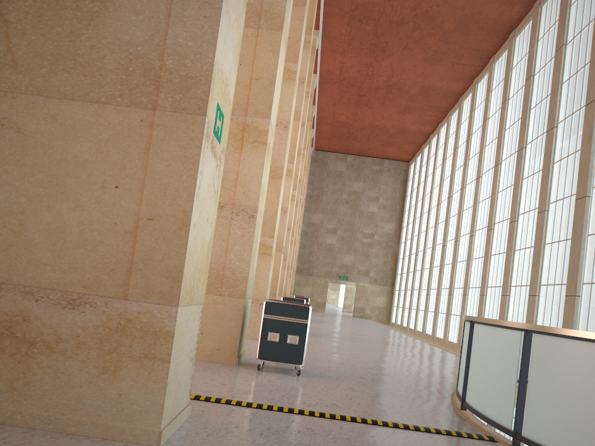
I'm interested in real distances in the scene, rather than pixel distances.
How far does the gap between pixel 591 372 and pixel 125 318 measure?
216 inches

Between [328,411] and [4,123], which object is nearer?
[4,123]

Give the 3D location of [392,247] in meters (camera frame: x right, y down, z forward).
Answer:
(10.22, 2.66, 59.86)

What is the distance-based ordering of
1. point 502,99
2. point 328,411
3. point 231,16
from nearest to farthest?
point 231,16 < point 328,411 < point 502,99

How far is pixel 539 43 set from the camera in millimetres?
27021

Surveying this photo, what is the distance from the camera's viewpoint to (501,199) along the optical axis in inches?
1146

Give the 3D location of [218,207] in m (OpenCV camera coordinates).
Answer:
(-1.79, -0.34, 12.68)

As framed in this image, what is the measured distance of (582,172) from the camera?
20.2 meters

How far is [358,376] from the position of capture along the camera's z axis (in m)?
13.0

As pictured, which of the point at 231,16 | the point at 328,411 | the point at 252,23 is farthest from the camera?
the point at 252,23

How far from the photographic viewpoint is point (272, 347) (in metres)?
11.8

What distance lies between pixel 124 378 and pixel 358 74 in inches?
1432

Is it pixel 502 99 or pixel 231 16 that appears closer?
pixel 231 16

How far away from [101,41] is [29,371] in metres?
3.63

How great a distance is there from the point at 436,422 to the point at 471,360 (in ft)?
5.54

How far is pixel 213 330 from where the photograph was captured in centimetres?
1230

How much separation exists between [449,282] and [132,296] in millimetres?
33475

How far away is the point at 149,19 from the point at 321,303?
5418 centimetres

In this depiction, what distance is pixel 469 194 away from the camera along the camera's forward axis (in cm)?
3531

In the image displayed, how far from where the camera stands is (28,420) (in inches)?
224

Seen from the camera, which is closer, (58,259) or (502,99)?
(58,259)

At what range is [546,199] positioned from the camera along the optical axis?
23.0m

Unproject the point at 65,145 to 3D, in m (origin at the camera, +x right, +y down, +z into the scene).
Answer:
(-2.52, -0.84, 6.11)
